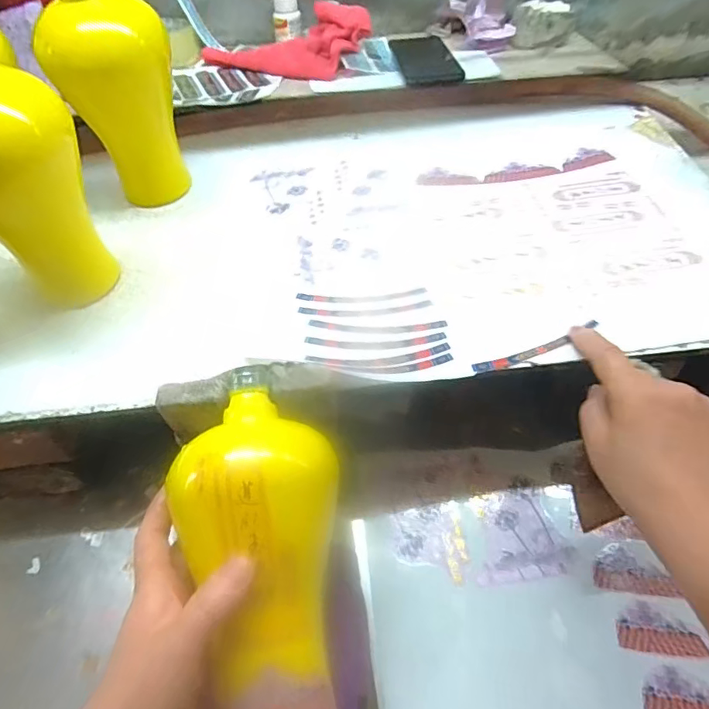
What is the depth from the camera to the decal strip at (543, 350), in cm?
38.6
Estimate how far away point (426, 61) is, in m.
0.69
